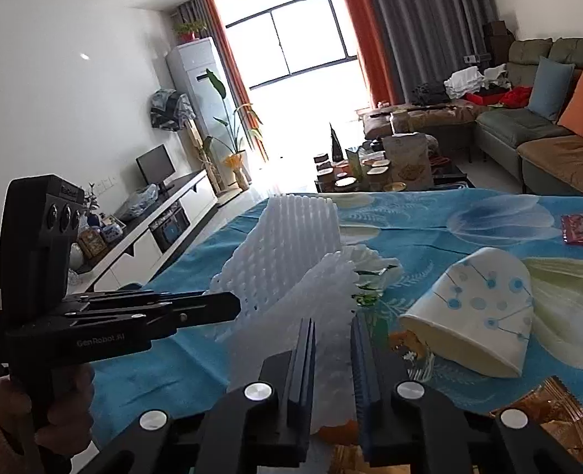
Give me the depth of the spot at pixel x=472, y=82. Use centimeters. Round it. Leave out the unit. 235
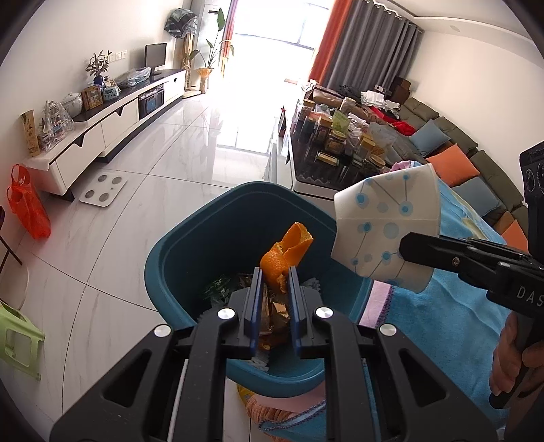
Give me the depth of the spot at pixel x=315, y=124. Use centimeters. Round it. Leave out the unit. 99
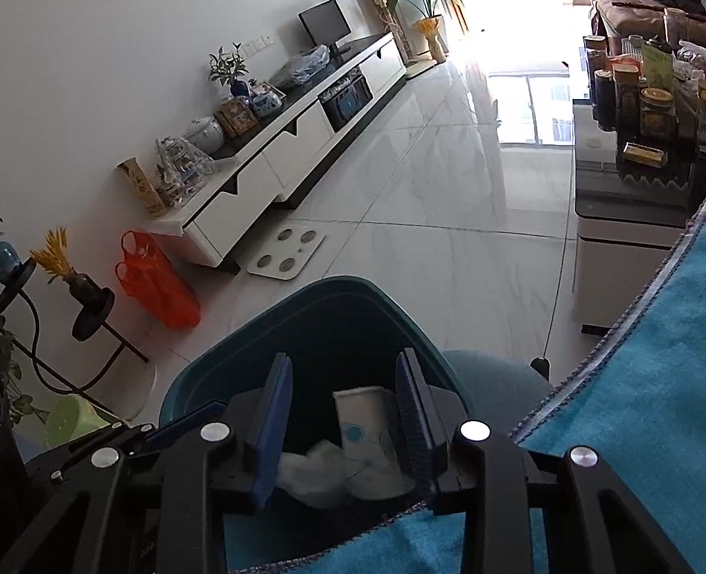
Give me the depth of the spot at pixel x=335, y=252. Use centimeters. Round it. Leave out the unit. 139
